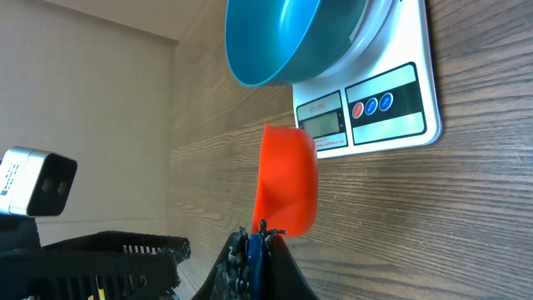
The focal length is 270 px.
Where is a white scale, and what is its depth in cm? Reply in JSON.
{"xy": [367, 107], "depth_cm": 23.8}
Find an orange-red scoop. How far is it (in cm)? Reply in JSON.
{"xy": [287, 184], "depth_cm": 12.8}
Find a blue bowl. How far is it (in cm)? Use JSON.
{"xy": [287, 34], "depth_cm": 30.8}
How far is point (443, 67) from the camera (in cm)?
20.5
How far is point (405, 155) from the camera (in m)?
0.23
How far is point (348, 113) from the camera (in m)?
0.26
